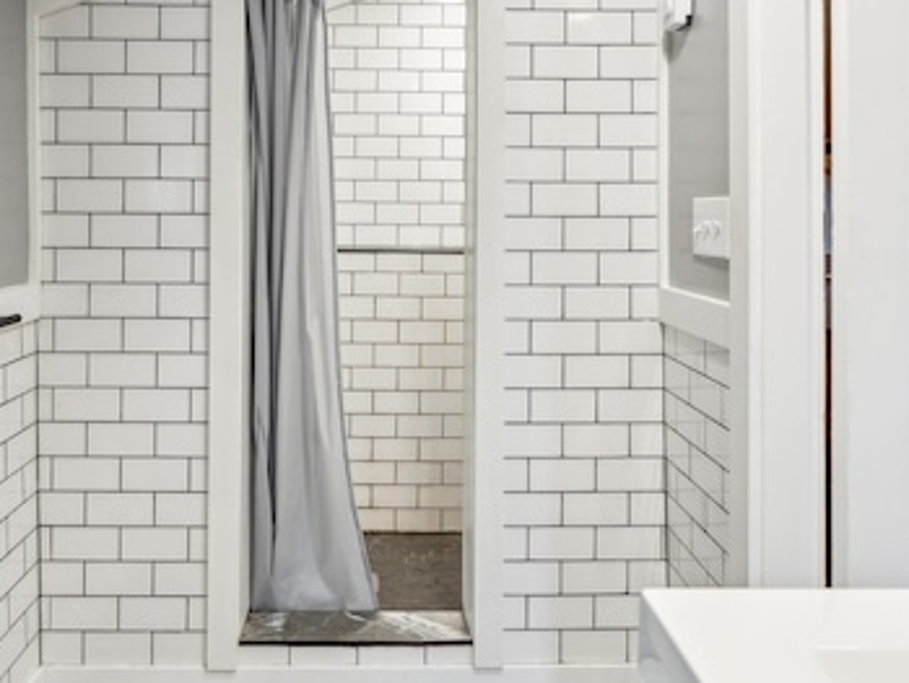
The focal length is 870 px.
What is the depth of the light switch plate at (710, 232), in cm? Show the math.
Edge pixels: (710, 196), (711, 259)
Real size: about 12.3 cm
Size in pixels = sqrt((711 - 710)^2 + (259 - 196)^2) = 63 px
Distance from the camera = focal length * real size / size in pixels = 870 * 12.3 / 63 = 169.9 cm
